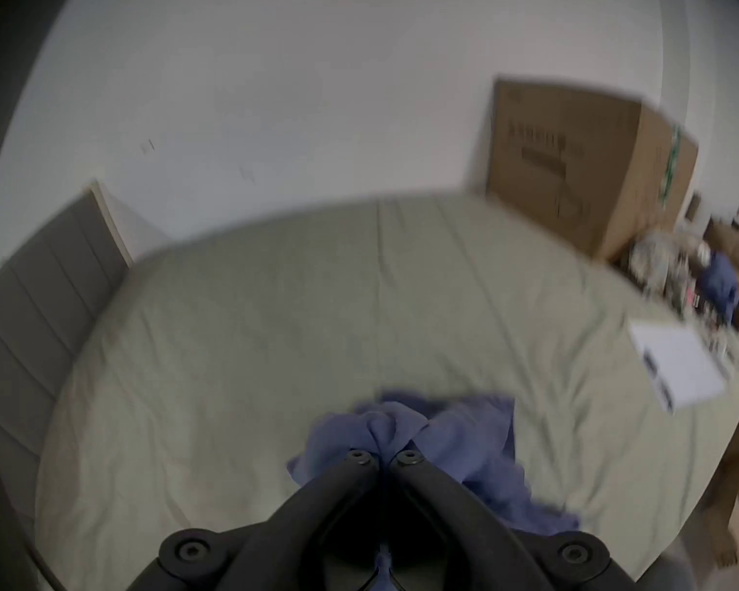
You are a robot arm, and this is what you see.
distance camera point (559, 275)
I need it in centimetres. 54.5
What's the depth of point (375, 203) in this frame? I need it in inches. 35.7
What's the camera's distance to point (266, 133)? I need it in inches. 30.4
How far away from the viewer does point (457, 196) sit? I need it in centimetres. 93.9
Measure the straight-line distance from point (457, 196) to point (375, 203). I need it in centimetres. 30.7
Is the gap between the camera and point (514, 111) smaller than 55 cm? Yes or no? no
